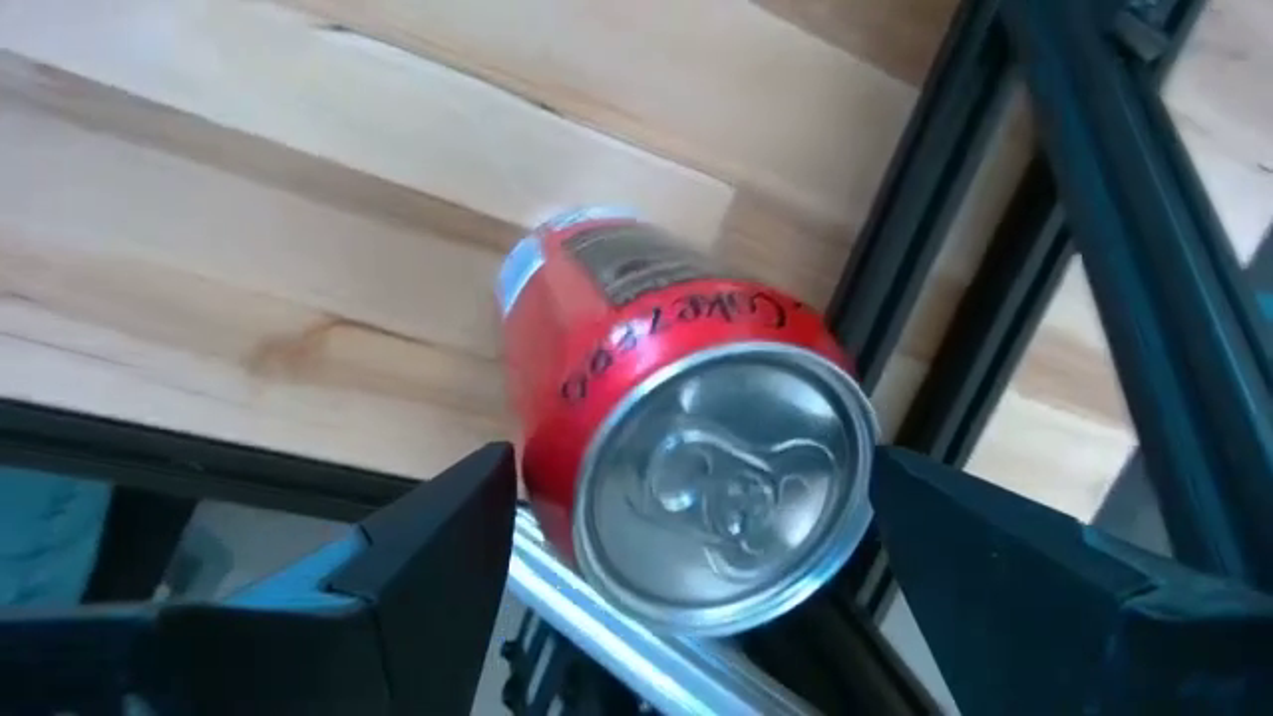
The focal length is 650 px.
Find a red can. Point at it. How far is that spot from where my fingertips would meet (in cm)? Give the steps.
Where the fingertips would meet: at (711, 470), depth ≈ 10.9 cm
Red can: at (687, 448), depth ≈ 10.2 cm
Forward = object depth - fingertip depth = 10.2 - 10.9 = -0.7 cm
Right of the fingertips ≈ -0.4 cm
Down from the fingertips ≈ -0.5 cm
Straight-line distance = √(forward² + right² + down²) = √((-0.7)² + (-0.4)² + (-0.5)²) = 0.9 cm
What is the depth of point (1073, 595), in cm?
6.3
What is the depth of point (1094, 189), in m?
0.16
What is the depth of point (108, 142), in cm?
17.0
